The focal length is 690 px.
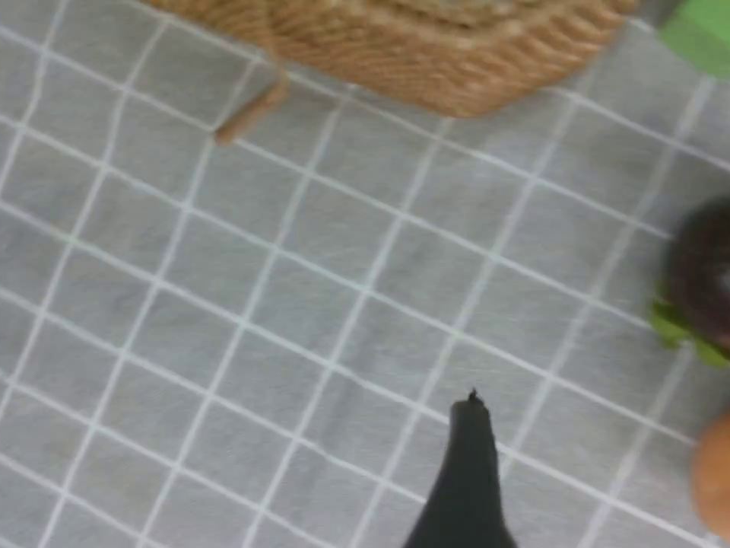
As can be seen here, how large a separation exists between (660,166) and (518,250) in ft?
0.23

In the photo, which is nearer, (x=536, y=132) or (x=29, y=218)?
(x=536, y=132)

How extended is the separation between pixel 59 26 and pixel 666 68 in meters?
0.29

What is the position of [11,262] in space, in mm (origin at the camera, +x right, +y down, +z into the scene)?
(-181, -6, 361)

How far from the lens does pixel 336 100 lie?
32.8 centimetres

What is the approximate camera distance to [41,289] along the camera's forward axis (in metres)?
0.36

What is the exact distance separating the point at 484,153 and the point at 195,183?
0.462ft

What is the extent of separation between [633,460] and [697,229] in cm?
11.3

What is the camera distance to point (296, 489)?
1.107ft

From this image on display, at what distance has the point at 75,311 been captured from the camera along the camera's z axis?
1.165ft

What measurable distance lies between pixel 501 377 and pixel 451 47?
16.6 centimetres

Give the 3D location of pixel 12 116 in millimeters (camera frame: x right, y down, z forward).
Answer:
(-179, -80, 358)

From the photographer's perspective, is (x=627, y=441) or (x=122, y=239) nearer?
(x=627, y=441)

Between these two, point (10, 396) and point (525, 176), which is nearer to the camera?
point (525, 176)

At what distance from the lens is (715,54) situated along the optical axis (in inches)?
10.98

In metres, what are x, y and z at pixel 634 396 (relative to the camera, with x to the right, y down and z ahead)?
(0.122, 0.056, 0.310)

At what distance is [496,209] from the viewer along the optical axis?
1.041 ft

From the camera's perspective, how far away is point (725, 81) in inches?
11.75

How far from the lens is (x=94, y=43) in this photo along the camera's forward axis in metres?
0.35

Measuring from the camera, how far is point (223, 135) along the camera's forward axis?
32.5 cm

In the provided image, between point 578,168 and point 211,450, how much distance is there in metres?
0.22
